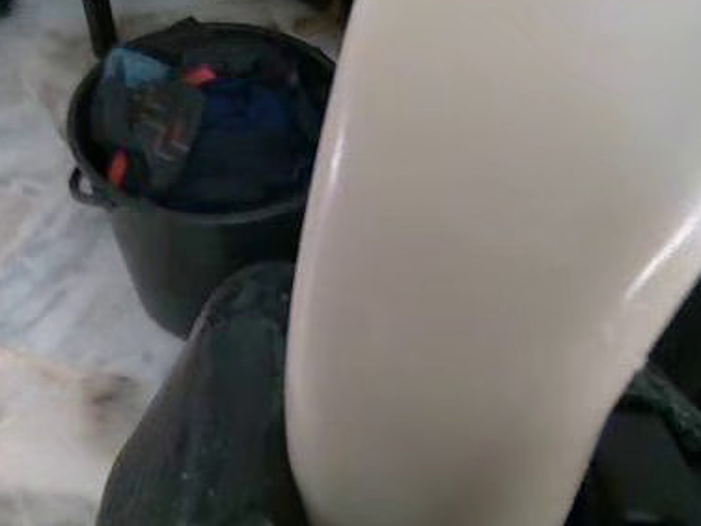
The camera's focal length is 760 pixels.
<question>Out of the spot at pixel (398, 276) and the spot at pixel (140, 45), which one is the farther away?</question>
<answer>the spot at pixel (140, 45)</answer>
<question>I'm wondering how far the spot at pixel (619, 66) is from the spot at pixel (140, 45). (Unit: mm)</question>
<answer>756 mm</answer>
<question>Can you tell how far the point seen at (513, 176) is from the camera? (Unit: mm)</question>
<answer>74 mm</answer>
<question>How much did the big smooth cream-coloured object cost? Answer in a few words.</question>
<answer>Can't tell from the photo</answer>
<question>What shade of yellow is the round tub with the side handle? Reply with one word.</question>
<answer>Black</answer>
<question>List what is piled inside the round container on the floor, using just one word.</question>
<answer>Cloths</answer>
